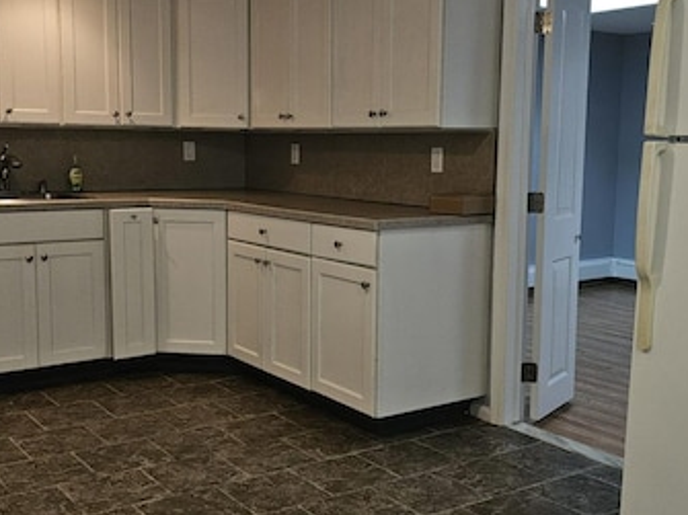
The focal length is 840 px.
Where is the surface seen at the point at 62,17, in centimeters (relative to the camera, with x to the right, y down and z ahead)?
(-147, -126, 438)

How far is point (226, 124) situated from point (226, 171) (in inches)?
25.1

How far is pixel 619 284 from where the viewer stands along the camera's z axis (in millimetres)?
7731

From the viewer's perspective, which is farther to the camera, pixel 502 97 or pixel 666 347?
pixel 502 97

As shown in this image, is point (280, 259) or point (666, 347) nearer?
point (666, 347)

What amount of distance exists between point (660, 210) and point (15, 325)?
313 cm

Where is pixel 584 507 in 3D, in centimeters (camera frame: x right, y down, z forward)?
(84, 87, 293)

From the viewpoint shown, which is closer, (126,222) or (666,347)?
(666,347)

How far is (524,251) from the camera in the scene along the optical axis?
371 centimetres

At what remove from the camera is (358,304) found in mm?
3524

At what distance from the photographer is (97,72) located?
14.8ft

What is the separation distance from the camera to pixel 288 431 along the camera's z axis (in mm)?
3638

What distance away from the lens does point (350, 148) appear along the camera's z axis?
451 centimetres

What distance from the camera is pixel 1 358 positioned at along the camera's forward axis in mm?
4041

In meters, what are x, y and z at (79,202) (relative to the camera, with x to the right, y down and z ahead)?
(-1.32, -0.28, 4.18)

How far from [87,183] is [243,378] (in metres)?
1.49

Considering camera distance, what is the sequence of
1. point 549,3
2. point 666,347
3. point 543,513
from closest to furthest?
point 666,347 → point 543,513 → point 549,3

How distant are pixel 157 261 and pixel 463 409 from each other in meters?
1.76

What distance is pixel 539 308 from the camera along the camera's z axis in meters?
3.75

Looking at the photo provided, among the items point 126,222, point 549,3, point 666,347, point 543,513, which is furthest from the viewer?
point 126,222

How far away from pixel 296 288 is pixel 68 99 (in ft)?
5.53

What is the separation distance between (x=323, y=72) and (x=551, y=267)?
1.44 metres

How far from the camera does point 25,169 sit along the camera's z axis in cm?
464
